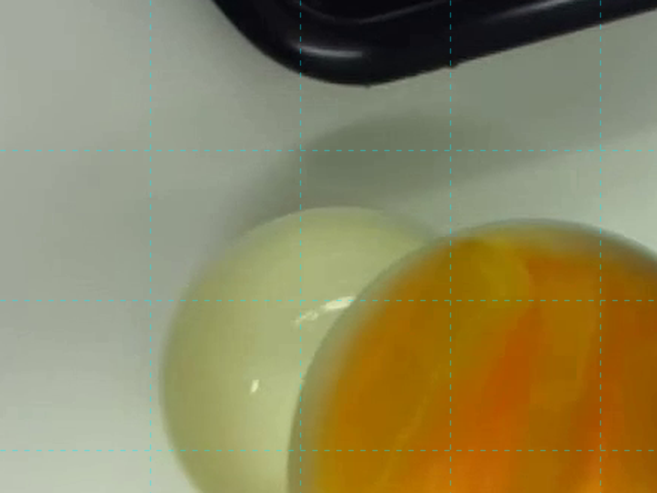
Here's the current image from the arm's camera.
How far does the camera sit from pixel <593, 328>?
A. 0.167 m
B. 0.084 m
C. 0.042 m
A.
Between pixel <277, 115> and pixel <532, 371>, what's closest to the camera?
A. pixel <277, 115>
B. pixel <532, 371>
B.
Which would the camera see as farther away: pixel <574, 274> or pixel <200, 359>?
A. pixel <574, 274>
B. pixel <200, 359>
B.
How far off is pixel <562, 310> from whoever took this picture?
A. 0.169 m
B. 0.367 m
A.
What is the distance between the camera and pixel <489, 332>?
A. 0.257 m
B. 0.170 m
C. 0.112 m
B.
